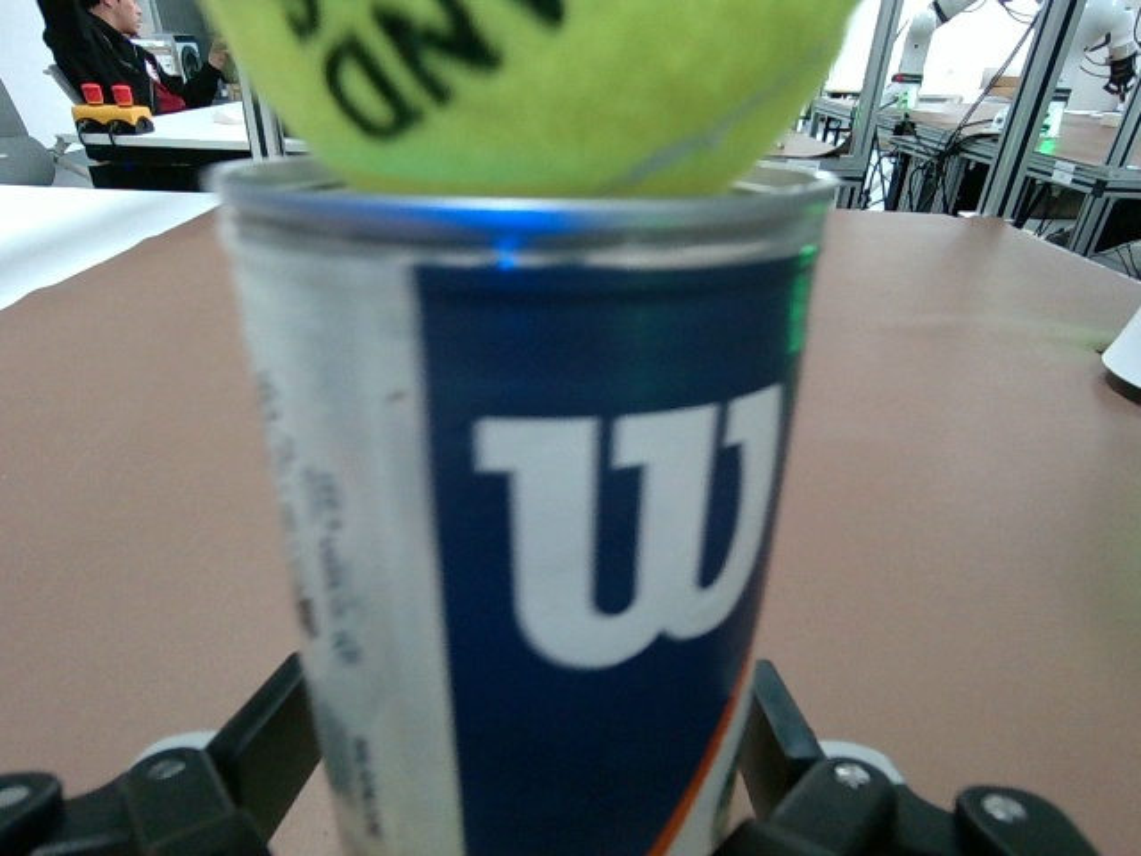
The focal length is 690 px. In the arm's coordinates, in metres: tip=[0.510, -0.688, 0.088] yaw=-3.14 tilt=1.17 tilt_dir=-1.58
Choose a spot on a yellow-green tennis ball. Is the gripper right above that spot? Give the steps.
Yellow-green tennis ball: at (421, 97)
Spot straight below the gripper: below the picture
Offset right in the picture ≈ -0.008 m
Offset up in the picture ≈ -0.038 m (measured in the arm's xy plane; from this camera angle, the point appears above the landing spot)
Picture right, in the arm's axes = (cos(yaw), sin(yaw)) = (cos(-3.14), sin(-3.14)) = (-1.000, -0.002)
Picture up, in the arm's axes = (-sin(yaw), cos(yaw)) = (0.002, -1.000)
Move = offset right × picture right + offset up × picture up = -0.008 × (-1.000, -0.002) + (-0.038) × (0.002, -1.000) = (0.008, 0.038) m
Target = tip + move = (0.510, -0.688) + (0.008, 0.038) = (0.518, -0.650) m
Distance to move = √(0.008² + 0.038²) = 0.039 m
Lined up (within 0.02 m)? 0.039 ≥ 0.02, so no
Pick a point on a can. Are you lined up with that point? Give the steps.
Can: at (528, 396)
Spot straight below the gripper: below the picture
Offset right in the picture ≈ 0.003 m
Offset up in the picture ≈ -0.050 m (measured in the arm's xy plane; from this camera angle, the point appears above the landing spot)
Picture right, in the arm's axes = (cos(yaw), sin(yaw)) = (cos(-3.14), sin(-3.14)) = (-1.000, -0.002)
Picture up, in the arm's axes = (-sin(yaw), cos(yaw)) = (0.002, -1.000)
Move = offset right × picture right + offset up × picture up = 0.003 × (-1.000, -0.002) + (-0.050) × (0.002, -1.000) = (-0.003, 0.050) m
Target = tip + move = (0.510, -0.688) + (-0.003, 0.050) = (0.507, -0.638) m
Distance to move = √((-0.003)² + 0.050²) = 0.050 m
Lined up (within 0.02 m)? 0.050 ≥ 0.02, so no
